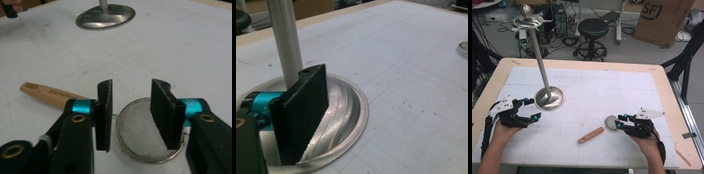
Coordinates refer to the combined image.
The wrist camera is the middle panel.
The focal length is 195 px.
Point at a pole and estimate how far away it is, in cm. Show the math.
Pixel: (282, 26)
Endpoints: (273, 24), (294, 19)
Span in pixels = √((294 - 273)² + (24 - 19)²) = 22 px
Physical span ≈ 1.7 cm
Distance = focal length × physical span / span in pixels = 195 × 1.7 / 22 = 15.1 cm
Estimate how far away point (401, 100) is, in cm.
24.5
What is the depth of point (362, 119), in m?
0.210
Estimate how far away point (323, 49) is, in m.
0.342
